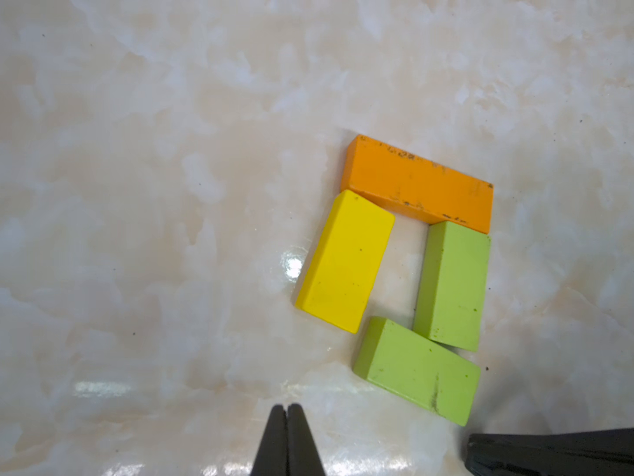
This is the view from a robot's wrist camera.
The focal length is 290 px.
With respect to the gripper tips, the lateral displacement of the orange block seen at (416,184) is 68 millimeters to the right.
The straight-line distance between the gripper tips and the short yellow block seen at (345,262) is 71 millimeters.
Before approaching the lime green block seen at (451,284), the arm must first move 85 millimeters to the right and 6 millimeters up.
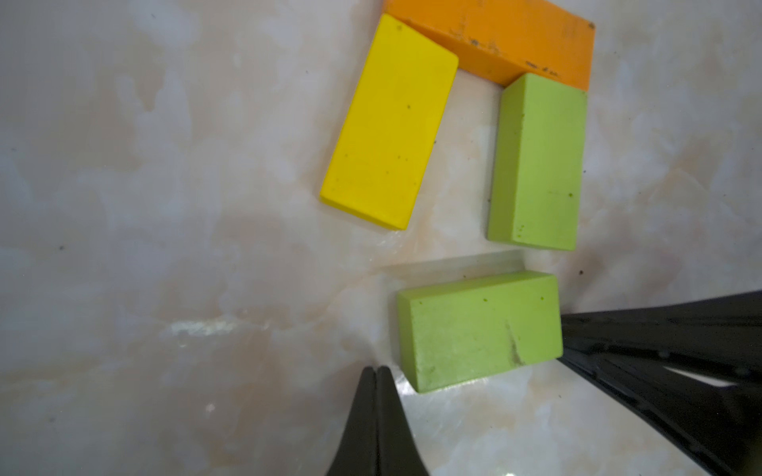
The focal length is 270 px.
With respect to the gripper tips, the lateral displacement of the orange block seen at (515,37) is 51 millimeters to the right.
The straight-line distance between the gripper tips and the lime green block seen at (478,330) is 40 millimeters.
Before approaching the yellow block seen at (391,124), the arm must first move 4 millimeters to the right and 78 millimeters up.
